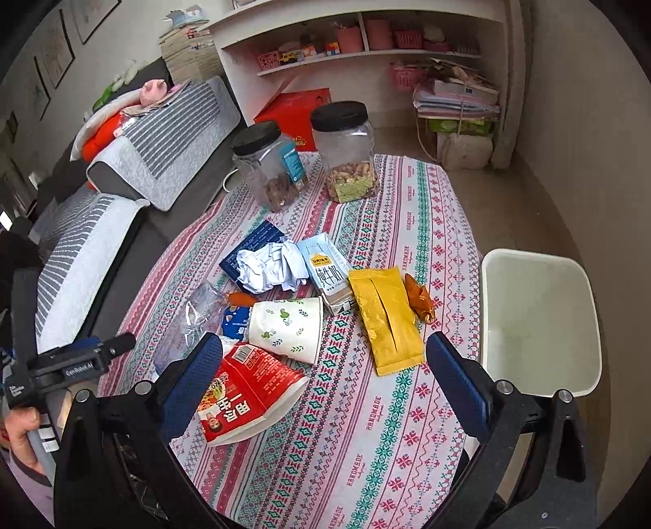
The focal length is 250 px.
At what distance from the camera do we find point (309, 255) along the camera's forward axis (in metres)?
0.354

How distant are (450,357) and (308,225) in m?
0.384

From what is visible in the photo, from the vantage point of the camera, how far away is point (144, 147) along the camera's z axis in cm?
60.3

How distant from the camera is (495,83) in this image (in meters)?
0.570

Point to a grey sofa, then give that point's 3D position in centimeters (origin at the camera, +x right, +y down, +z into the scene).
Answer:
(121, 183), at (-63.8, -25.5, 55.6)

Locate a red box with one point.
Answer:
(298, 110)

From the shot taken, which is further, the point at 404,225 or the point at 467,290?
the point at 404,225

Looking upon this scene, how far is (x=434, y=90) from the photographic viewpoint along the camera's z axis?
25.84 inches

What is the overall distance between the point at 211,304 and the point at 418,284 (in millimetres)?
287

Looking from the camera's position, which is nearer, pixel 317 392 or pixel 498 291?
pixel 317 392

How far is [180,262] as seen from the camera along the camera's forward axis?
18.57 inches

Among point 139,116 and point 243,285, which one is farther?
point 139,116

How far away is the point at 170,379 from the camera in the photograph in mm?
69

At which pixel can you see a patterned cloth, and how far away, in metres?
[423, 228], 0.372 metres

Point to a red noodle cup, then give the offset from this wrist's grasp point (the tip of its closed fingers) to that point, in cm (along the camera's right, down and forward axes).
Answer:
(244, 394), offset (-9.6, 11.3, 12.3)

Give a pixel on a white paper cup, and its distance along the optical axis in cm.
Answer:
[288, 326], 26.9 cm

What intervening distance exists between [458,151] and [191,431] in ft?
3.517

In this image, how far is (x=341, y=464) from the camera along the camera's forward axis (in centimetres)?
21.3

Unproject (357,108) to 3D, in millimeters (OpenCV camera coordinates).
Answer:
(49, -247, 337)

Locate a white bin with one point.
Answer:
(541,316)

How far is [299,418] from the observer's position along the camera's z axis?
0.257m

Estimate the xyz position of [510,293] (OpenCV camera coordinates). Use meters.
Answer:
(0.340, 0.051, 0.369)

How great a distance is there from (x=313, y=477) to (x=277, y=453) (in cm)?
5.2
